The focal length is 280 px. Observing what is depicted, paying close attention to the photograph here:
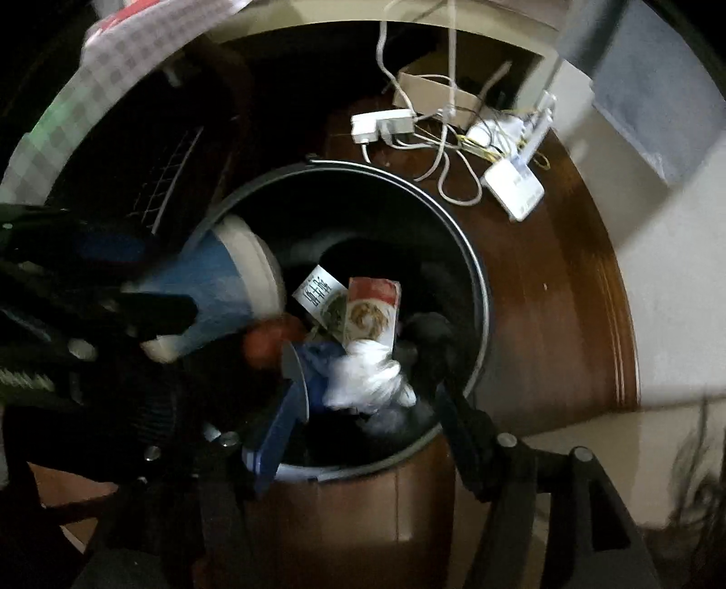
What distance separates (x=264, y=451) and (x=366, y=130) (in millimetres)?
582

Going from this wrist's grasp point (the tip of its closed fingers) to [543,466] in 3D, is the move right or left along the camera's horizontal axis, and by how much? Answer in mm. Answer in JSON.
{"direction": "right", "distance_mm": 53}

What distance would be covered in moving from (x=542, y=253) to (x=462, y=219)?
0.177m

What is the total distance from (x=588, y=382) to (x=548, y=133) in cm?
61.9

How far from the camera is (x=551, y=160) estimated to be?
506mm

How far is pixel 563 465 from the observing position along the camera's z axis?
62mm

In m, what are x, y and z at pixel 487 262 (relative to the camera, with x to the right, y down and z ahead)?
(0.212, -0.088, 0.451)

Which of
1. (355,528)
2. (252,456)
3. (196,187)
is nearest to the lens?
(252,456)

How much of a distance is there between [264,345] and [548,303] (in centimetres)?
46.7

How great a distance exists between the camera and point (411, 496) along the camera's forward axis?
0.347 m

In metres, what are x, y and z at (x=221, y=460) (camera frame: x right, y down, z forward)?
(-0.042, 0.043, 0.065)

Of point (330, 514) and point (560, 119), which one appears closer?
point (330, 514)

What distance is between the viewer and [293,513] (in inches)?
13.30

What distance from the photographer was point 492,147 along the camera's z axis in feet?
1.646

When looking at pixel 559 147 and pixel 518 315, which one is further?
pixel 559 147

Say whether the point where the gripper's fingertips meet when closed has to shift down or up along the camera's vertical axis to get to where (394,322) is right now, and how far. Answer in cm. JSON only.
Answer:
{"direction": "up", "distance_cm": 2.7}

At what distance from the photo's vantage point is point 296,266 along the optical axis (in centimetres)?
32.1

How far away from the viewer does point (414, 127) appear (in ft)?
1.637

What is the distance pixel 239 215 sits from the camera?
214mm

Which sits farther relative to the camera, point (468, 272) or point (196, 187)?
point (196, 187)

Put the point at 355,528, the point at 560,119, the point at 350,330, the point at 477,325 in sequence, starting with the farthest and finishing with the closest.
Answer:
1. the point at 560,119
2. the point at 355,528
3. the point at 350,330
4. the point at 477,325

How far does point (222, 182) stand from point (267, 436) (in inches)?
18.51

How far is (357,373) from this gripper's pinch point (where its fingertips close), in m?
0.098

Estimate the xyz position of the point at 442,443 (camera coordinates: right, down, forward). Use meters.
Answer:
(0.113, 0.195, 0.371)

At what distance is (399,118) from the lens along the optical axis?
0.475 metres

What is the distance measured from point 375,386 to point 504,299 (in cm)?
32.1

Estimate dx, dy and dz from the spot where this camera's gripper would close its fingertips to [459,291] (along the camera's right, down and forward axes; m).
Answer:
(0.070, -0.053, 0.075)
